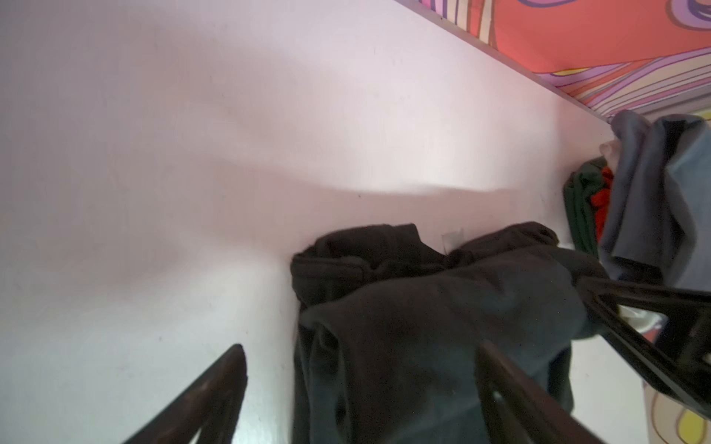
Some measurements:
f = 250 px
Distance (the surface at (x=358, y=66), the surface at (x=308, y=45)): 4 centimetres
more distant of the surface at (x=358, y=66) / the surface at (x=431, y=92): the surface at (x=431, y=92)
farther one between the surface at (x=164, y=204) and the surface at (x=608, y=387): the surface at (x=608, y=387)
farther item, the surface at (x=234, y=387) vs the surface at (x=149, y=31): the surface at (x=149, y=31)
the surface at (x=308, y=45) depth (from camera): 18 centimetres
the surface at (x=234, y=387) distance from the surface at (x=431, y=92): 25 centimetres
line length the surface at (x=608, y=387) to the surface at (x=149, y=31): 63 centimetres
